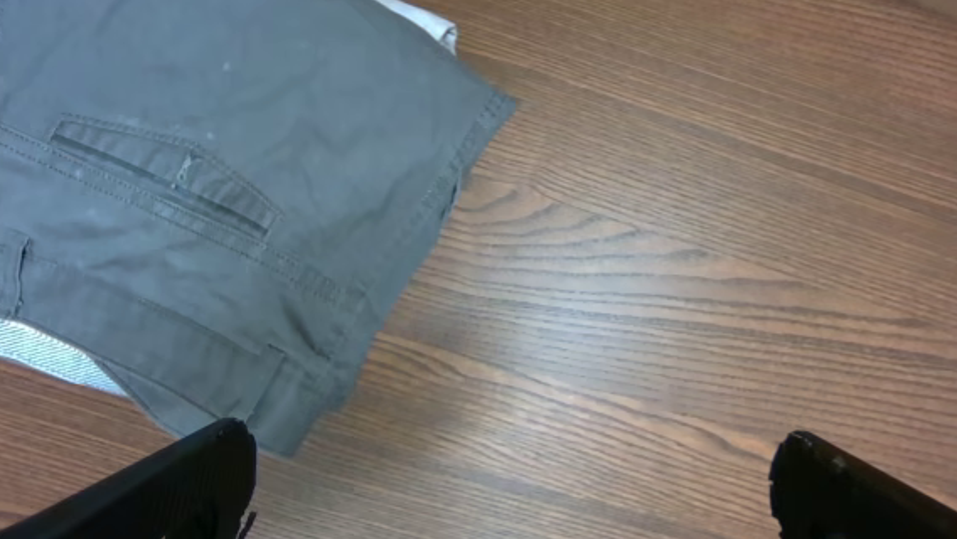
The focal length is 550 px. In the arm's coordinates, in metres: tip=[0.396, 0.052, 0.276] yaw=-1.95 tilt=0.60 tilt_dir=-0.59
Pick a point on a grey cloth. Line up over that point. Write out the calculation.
Grey cloth: at (236, 128)
Where the gripper would land: (458, 359)
Offset right in the picture: about -0.130 m
Offset up in the picture: about 0.132 m
Picture right, in the arm's axes = (cos(yaw), sin(yaw)) = (cos(-1.95), sin(-1.95)) = (-0.370, -0.929)
Picture up, in the arm's axes = (-sin(yaw), cos(yaw)) = (0.929, -0.370)
Move = offset right * picture right + offset up * picture up = -0.130 * (-0.370, -0.929) + 0.132 * (0.929, -0.370) = (0.171, 0.072) m
Target = tip + move = (0.396, 0.052) + (0.171, 0.072) = (0.567, 0.124) m
Length of the move = sqrt(0.171^2 + 0.072^2) = 0.186 m
Lined up before the move (within 0.02 m)? 0.186 >= 0.02, so no
